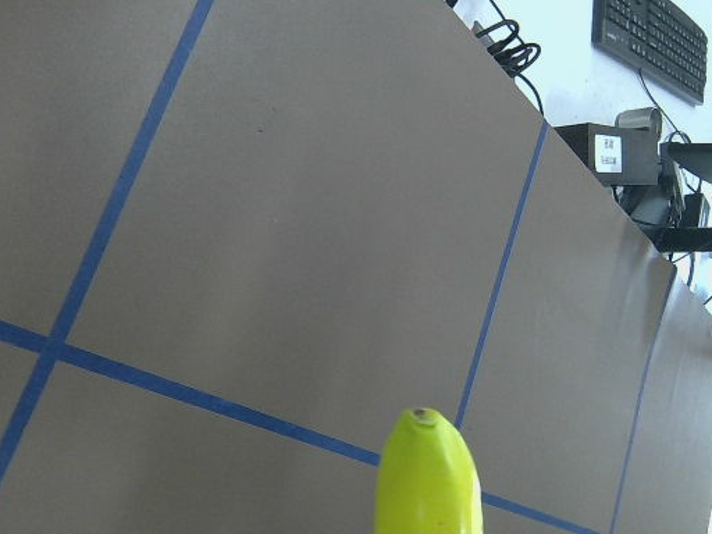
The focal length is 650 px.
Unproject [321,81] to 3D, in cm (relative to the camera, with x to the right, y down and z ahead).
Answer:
(-2.6, -14.1, 48.9)

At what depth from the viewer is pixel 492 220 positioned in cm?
65.5

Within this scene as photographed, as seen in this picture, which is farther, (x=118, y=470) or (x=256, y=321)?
(x=256, y=321)

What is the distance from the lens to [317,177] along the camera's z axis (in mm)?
490

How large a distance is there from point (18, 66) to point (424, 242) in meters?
0.357

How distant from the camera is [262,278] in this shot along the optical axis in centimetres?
45.7

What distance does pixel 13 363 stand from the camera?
0.342 metres

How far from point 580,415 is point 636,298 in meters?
0.200

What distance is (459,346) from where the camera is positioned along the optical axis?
625 millimetres

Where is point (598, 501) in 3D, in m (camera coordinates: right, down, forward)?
(0.310, 0.300, 0.847)

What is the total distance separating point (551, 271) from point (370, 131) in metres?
0.318

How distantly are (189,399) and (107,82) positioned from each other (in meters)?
0.205

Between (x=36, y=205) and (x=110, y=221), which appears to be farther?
(x=110, y=221)

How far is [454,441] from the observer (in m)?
0.313

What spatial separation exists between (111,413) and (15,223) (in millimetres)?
126

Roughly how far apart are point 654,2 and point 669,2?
69 mm

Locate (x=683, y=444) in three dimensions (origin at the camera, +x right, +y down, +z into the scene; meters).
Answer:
(0.514, 0.279, 1.045)

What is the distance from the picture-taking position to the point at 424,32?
0.570m

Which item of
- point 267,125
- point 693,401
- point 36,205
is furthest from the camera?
point 693,401

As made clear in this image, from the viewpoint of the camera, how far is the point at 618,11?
1033mm

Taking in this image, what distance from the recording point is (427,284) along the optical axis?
1.928 feet

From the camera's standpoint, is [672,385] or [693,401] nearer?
[672,385]

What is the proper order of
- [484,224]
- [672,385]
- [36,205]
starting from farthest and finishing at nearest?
[672,385]
[484,224]
[36,205]
